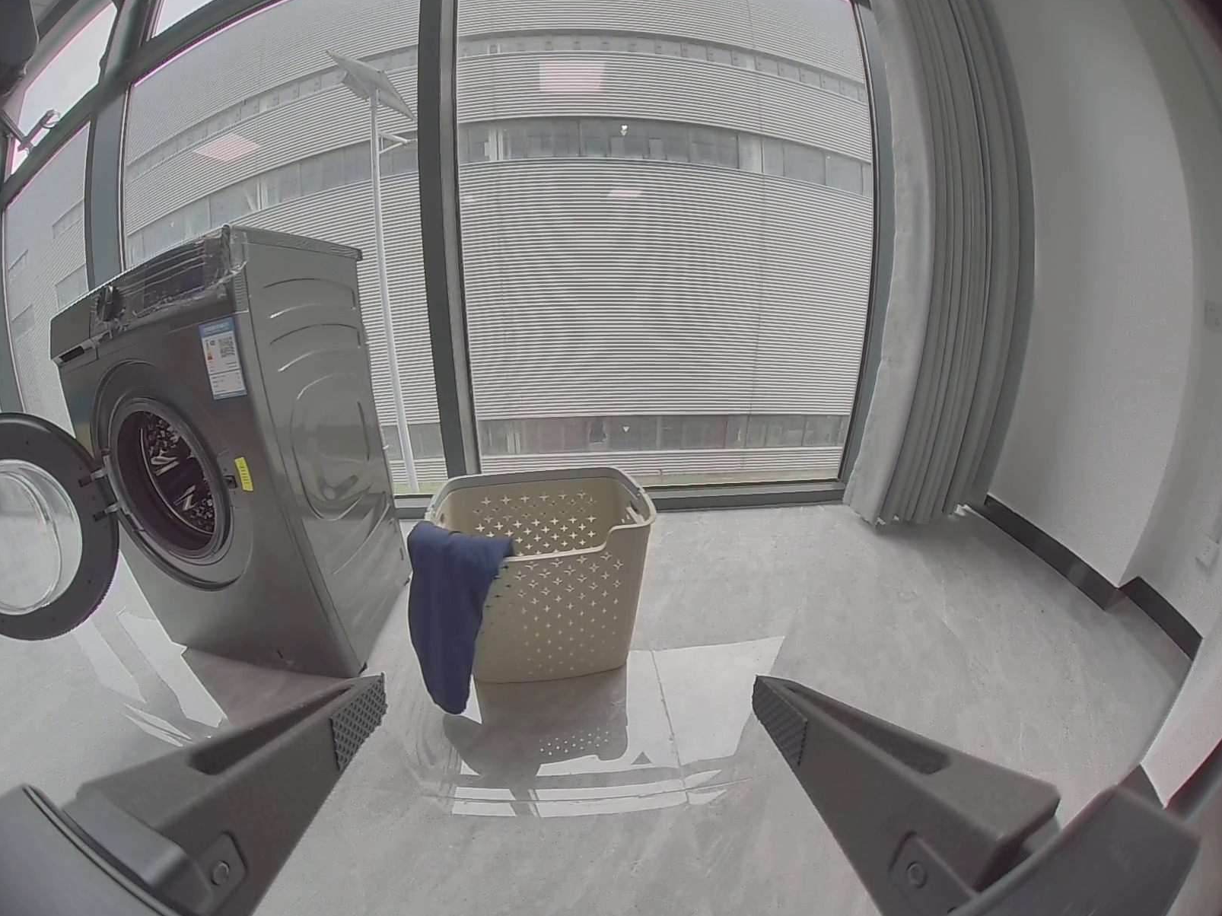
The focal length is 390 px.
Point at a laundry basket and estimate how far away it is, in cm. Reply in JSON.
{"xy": [560, 610], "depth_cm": 64.6}
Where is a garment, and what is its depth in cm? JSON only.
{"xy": [453, 569], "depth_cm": 54.3}
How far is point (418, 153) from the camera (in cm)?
82.6
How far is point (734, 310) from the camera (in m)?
1.16
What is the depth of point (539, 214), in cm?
103.9
